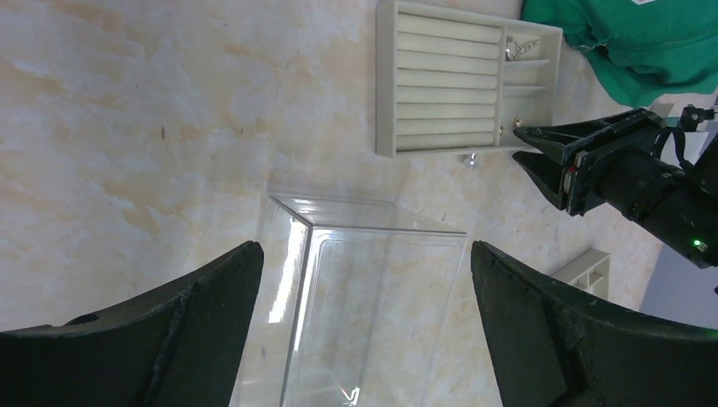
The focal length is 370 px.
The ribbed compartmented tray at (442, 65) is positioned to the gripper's right.
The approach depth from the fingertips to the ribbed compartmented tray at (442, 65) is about 25 cm.
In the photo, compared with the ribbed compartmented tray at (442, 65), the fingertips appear lower.
